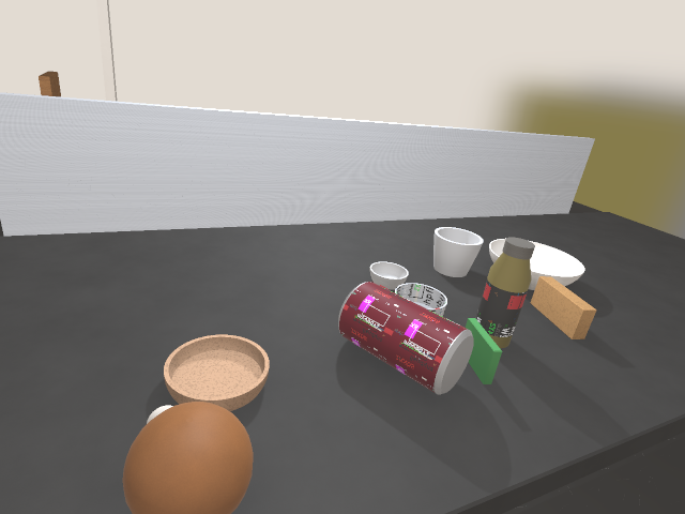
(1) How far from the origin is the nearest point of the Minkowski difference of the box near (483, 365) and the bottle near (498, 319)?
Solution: 2.6 cm
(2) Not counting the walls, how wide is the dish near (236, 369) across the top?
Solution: 8.1 cm
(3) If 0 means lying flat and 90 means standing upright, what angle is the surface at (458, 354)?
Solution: 89°
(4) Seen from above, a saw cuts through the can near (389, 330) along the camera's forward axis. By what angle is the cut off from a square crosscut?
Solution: 41°
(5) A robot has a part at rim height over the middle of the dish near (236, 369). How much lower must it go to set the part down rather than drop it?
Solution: 1.3 cm
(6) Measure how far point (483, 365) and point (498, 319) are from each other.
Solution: 6.9 cm
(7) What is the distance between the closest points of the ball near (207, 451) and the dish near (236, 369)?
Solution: 4.1 cm
